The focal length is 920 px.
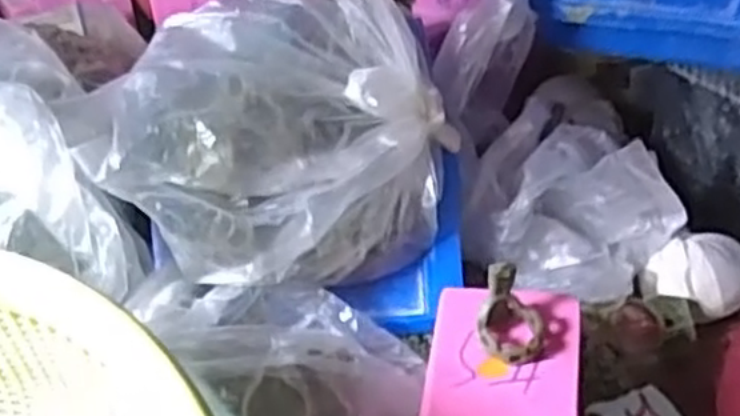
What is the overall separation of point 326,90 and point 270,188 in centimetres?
4.1

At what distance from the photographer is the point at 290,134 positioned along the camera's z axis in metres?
0.329

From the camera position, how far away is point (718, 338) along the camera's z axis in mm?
390

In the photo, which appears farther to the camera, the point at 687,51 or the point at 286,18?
the point at 687,51

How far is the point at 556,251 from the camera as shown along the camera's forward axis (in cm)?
38.8

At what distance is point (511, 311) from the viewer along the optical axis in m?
0.313

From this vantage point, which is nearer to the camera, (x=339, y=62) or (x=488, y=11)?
(x=339, y=62)

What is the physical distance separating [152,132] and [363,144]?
0.078m

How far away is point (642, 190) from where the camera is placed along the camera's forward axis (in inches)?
15.08

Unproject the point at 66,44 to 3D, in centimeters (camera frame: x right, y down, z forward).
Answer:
(-14.9, -8.0, 44.6)

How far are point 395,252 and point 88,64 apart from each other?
17.7 cm

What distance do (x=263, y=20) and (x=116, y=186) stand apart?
8.7 centimetres

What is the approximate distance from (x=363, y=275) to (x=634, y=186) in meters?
0.117

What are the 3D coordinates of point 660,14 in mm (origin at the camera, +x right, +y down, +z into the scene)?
(117, -78, 377)

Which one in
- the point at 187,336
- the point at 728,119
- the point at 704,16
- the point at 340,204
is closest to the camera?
the point at 187,336

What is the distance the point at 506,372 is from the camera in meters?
0.301

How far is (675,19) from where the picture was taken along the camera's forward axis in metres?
0.373

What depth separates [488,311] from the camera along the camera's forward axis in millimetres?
305

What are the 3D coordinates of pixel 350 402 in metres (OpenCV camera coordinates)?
(-0.007, 0.064, 0.303)

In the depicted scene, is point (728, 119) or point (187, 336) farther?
point (728, 119)

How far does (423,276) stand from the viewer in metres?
0.365

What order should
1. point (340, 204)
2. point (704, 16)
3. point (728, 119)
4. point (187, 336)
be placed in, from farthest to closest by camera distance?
point (728, 119)
point (704, 16)
point (340, 204)
point (187, 336)

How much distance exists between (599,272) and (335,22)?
14.6 cm
